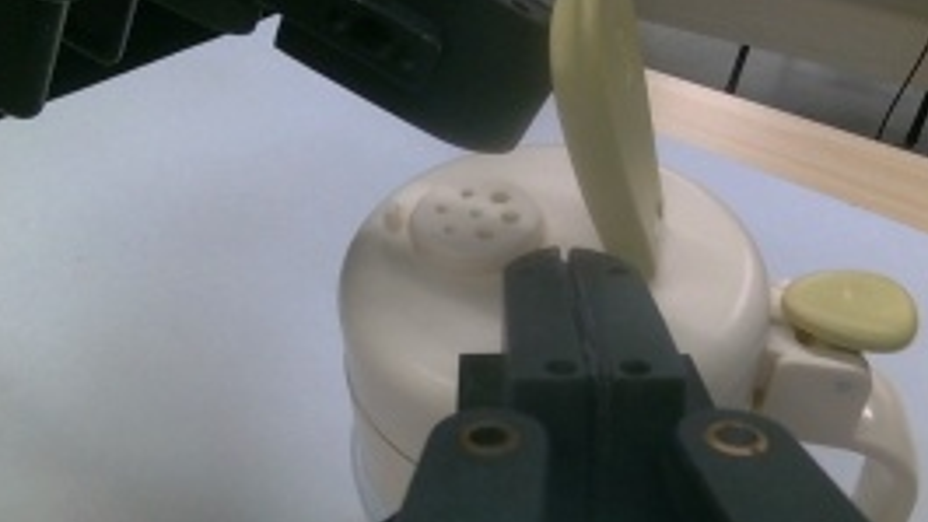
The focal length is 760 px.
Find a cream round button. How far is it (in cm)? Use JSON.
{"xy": [852, 310], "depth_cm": 12.7}
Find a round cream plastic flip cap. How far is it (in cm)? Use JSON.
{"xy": [607, 96], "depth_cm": 11.0}
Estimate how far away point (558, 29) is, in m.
0.11
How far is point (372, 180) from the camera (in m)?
0.37
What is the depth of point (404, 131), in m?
0.40
